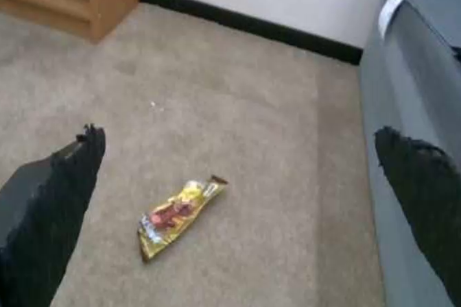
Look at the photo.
[request] Does a 100 mm opening suffice to grasp the snack wrapper across its width? Return a boolean.
[reply] true
[request] what depth is the snack wrapper at
No need to be exact.
[reply] I'd say 623 mm.
[request] what length is the snack wrapper
No need to be exact.
[reply] My estimate is 192 mm.
